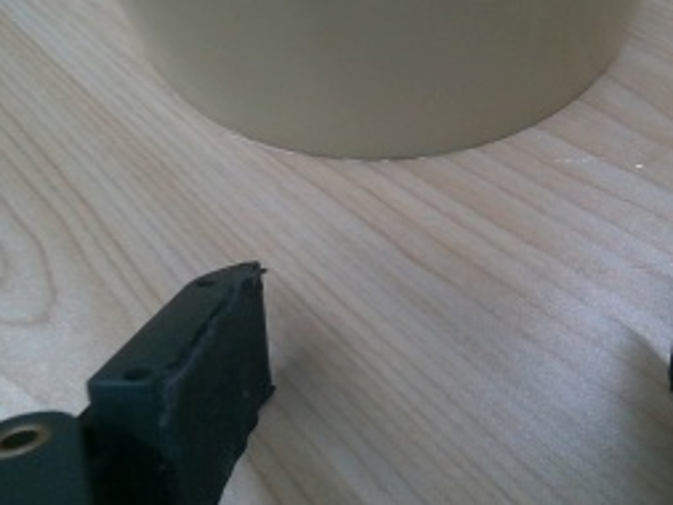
I need to know: is pixel (269, 152) nearer the camera than the cream container at (381, 25) is?
Answer: No
I need to know: is pixel (83, 3) nearer the camera than pixel (113, 309) is?
Answer: No
I need to know: is pixel (235, 155) nearer the camera than pixel (275, 410) is?
Answer: No
I want to know how far pixel (426, 219) is from the camera.
Answer: Roughly 4.7 inches
